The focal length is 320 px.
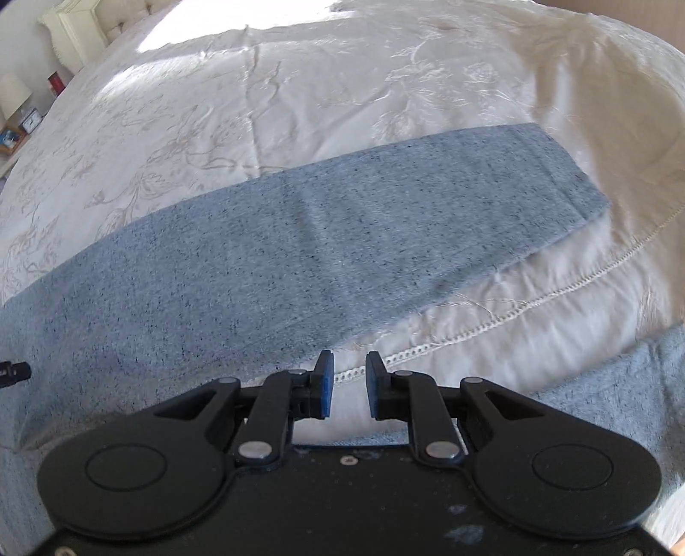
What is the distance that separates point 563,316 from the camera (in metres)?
0.184

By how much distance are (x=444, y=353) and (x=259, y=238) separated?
0.160 m

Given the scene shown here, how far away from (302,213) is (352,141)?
9.6 centimetres

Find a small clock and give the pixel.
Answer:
(30,122)

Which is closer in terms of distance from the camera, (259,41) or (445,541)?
(445,541)

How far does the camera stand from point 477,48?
1.235 feet

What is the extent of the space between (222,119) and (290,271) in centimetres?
24.5

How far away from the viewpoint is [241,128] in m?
0.313

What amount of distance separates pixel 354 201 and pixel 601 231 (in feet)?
0.748

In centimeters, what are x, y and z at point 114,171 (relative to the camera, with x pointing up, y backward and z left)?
(15.1, -32.0, 31.8)

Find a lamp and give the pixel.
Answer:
(15, 92)

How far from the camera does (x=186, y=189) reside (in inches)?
10.87

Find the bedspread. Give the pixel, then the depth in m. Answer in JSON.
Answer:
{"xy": [299, 99], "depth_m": 0.329}

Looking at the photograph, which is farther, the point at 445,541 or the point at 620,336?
the point at 620,336

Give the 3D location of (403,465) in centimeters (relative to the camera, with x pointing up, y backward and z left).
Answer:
(-3.5, -5.3, -1.0)

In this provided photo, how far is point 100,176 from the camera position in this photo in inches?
12.63

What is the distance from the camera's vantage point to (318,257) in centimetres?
22.9

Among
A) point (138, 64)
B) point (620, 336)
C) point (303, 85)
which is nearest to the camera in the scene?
point (620, 336)

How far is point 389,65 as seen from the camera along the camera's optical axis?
354 millimetres

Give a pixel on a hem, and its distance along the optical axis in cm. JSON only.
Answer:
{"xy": [564, 170], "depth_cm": 25.2}

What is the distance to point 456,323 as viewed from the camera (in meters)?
0.202
